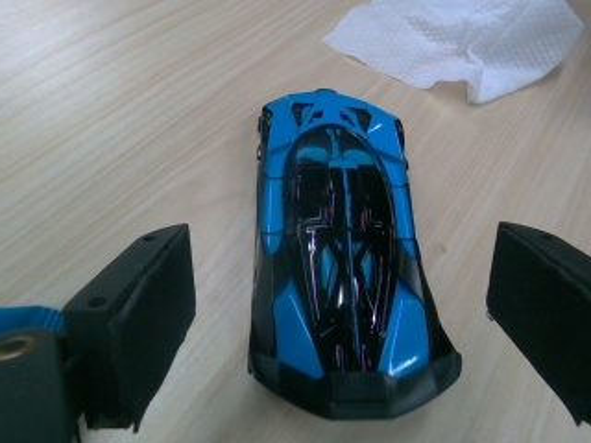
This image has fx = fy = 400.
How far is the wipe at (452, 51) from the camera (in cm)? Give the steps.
True size ≈ 13.7 cm
Endpoints: (340, 51), (567, 51)
Apparent size = 567 - 340 = 227 px
Depth = focal length · true size / apparent size = 400 · 13.7 / 227 = 24.1 cm
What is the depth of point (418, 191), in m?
0.200
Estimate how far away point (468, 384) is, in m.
0.158
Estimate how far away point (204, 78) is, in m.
0.218
